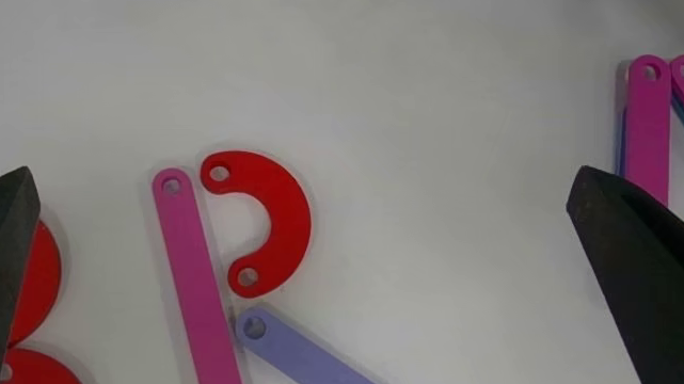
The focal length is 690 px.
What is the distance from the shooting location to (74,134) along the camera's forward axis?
317mm

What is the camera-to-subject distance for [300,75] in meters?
0.345

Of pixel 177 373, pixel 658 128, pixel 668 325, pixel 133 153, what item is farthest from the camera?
pixel 658 128

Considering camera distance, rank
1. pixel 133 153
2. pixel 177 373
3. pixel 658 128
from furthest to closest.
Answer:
1. pixel 658 128
2. pixel 133 153
3. pixel 177 373

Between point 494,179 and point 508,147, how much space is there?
0.061 ft

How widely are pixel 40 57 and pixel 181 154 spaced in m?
0.087

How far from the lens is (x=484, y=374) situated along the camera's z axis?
0.315 meters

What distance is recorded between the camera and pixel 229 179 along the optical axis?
320 mm

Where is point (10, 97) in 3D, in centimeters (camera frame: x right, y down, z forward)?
(-16.1, -4.6, 31.8)

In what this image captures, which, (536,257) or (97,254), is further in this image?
(536,257)

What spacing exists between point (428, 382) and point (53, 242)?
0.178 meters

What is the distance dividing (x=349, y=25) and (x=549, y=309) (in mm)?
169

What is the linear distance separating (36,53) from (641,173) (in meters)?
0.298

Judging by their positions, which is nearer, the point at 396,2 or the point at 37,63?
the point at 37,63

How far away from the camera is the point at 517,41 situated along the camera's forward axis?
1.214 ft

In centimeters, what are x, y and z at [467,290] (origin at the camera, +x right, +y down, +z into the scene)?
(5.6, 4.6, 32.5)

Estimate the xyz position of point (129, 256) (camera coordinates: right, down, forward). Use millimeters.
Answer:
(-97, 29, 304)

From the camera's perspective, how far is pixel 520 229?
0.338m

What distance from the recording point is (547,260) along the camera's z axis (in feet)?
1.102

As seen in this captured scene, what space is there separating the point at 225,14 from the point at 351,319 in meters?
0.165

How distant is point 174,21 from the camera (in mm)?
343

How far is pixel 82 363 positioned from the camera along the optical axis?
0.286 meters

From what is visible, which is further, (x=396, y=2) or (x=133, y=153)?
(x=396, y=2)
